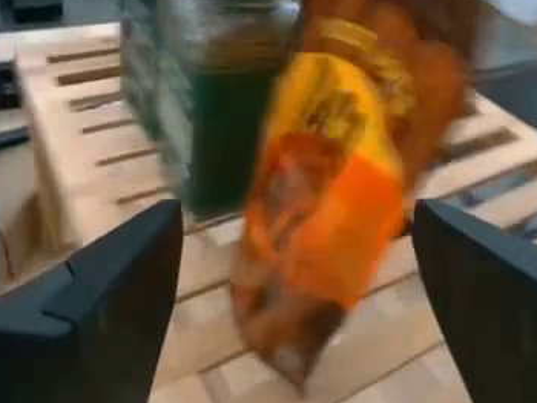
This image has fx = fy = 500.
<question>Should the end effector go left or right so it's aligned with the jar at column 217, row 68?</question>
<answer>Left</answer>
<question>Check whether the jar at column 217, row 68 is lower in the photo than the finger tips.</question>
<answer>No</answer>
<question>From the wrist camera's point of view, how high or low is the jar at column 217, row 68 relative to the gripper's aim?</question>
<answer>Up: 1.0 inches</answer>
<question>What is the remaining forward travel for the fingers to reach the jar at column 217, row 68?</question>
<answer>2.0 inches</answer>
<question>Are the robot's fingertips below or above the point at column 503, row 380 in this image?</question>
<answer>Above</answer>
